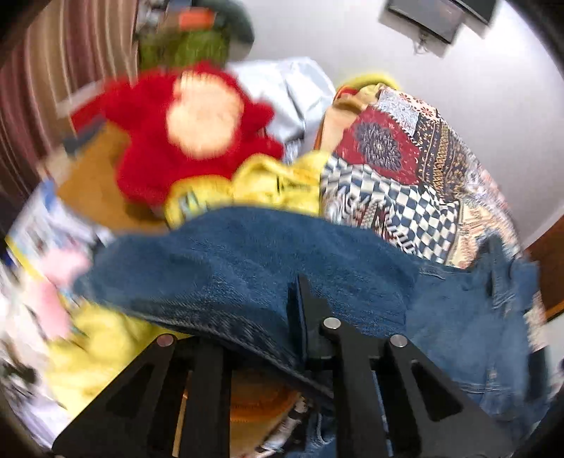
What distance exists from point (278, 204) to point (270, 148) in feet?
0.446

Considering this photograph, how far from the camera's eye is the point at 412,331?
0.522ft

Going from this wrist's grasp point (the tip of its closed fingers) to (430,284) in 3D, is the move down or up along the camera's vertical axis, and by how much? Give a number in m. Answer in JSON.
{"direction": "down", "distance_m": 0.036}

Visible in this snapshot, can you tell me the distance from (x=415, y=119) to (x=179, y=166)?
53.4 cm

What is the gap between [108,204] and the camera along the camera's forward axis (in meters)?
0.256

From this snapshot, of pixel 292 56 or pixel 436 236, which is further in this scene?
pixel 292 56

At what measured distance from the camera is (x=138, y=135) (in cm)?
21.7

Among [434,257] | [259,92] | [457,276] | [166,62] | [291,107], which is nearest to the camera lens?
[457,276]

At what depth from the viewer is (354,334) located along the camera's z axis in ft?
0.224

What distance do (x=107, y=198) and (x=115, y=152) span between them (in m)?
0.116

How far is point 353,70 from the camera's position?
3.287 ft

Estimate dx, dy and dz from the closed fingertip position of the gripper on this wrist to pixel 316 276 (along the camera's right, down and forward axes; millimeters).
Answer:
(22, -3, 3)

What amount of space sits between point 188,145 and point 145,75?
0.176 metres

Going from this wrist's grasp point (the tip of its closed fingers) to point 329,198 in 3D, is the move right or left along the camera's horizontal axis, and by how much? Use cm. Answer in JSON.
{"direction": "right", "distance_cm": 5.0}

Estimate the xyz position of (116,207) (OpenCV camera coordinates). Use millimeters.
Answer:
(-255, -29, 260)

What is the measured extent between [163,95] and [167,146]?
9.6 centimetres

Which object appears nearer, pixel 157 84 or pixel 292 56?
pixel 157 84

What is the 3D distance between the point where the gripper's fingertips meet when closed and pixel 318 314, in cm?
5.1

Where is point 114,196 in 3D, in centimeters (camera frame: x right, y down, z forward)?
(-26.4, -4.8, 26.3)

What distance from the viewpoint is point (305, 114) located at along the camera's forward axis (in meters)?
0.527

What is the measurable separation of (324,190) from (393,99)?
1.291 ft

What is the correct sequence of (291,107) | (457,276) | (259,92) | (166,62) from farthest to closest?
1. (166,62)
2. (291,107)
3. (259,92)
4. (457,276)

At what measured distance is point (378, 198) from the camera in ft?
0.748

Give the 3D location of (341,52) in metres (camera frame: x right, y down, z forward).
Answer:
(0.346, -1.027, 0.935)

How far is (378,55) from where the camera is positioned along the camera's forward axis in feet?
2.827

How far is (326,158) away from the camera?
29.6 cm

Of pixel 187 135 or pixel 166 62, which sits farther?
pixel 166 62
